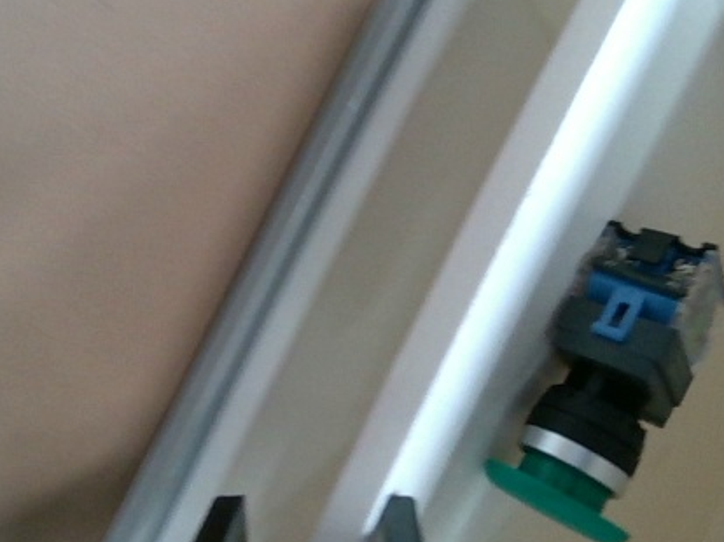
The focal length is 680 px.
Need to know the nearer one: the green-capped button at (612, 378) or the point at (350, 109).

green-capped button at (612, 378)

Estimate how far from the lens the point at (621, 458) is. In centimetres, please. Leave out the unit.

17

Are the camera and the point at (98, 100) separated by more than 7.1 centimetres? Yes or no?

yes

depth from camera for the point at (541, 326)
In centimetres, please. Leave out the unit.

17

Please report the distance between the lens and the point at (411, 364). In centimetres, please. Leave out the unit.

14

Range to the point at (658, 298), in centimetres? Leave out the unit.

17

